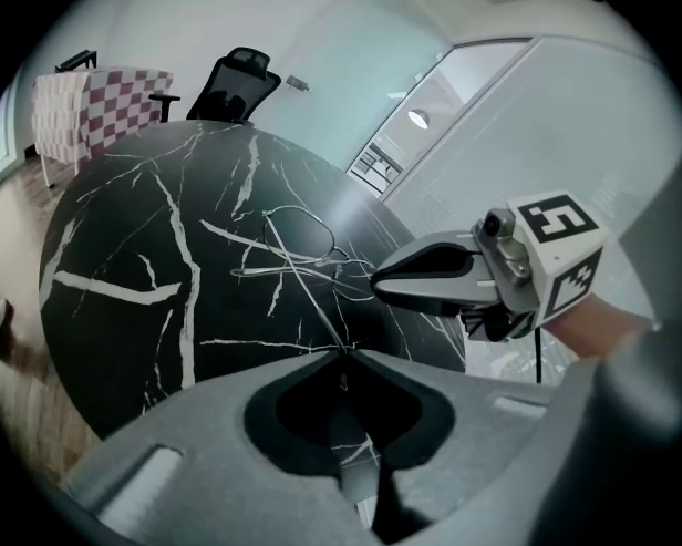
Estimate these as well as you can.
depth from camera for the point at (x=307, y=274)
Somewhere near 16.9 cm.
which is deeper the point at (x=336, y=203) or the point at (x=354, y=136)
It's the point at (x=354, y=136).
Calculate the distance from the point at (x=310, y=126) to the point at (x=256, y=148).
Looks like 140.0 cm.
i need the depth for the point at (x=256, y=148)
It's about 29.3 cm away.
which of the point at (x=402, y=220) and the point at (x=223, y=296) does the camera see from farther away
That's the point at (x=402, y=220).
